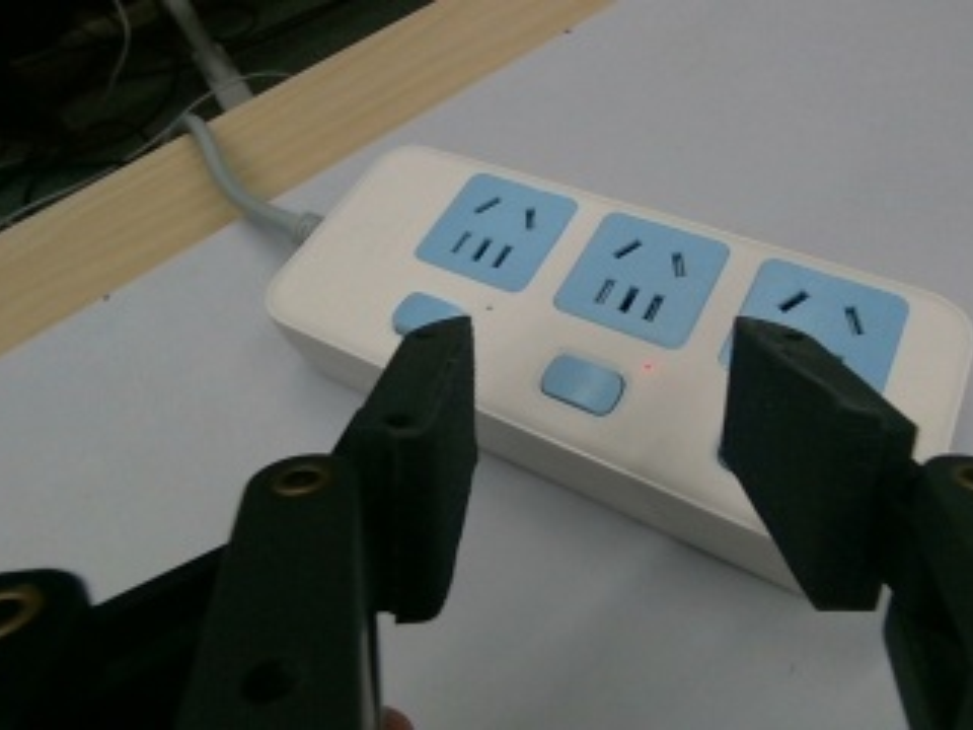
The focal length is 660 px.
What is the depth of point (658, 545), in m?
0.158
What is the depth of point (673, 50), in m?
0.256
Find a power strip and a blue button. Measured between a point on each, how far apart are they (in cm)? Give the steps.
Power strip: at (603, 287), depth ≈ 16.2 cm
Blue button: at (582, 384), depth ≈ 14.9 cm
Gap in the image plane ≈ 2.4 cm
Depth gap = 16.2 - 14.9 = 1.3 cm
Distance = √(gap in the image plane² + depth gap²) = √(2.4² + 1.3²) = 2.7 cm
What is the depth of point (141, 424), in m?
0.193
